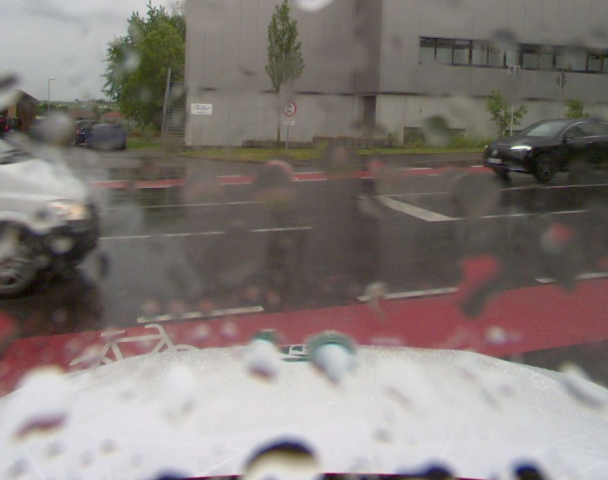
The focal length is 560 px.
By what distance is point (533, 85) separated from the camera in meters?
29.7

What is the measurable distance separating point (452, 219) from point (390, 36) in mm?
21088

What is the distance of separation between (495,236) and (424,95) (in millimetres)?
22554

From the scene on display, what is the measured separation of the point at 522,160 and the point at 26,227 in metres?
12.7

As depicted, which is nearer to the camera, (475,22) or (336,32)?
(475,22)

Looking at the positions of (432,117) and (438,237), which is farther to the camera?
(432,117)

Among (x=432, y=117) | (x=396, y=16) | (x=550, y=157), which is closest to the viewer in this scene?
(x=550, y=157)

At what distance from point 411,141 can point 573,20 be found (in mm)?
11665

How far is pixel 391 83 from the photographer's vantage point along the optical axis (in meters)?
28.2

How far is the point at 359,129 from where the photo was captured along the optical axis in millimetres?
33004

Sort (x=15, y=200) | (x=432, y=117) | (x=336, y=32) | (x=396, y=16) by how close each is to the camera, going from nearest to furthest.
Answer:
(x=15, y=200) → (x=396, y=16) → (x=432, y=117) → (x=336, y=32)

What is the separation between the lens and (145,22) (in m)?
73.7

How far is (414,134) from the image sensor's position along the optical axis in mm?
32903

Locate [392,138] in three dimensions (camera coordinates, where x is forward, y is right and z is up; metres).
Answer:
(28.72, 4.56, 5.27)

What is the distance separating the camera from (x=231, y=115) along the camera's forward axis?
32175mm

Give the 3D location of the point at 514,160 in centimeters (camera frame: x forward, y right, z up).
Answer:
(1496, 562, 214)

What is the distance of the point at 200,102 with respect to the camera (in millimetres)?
31692

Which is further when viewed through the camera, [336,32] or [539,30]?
[336,32]

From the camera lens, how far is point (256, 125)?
1283 inches

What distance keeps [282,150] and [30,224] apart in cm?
2047

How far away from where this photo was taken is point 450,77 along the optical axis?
28.8m

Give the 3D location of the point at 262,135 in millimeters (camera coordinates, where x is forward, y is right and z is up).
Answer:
(32785, -2473, 6145)

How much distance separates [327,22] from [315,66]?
2722 mm
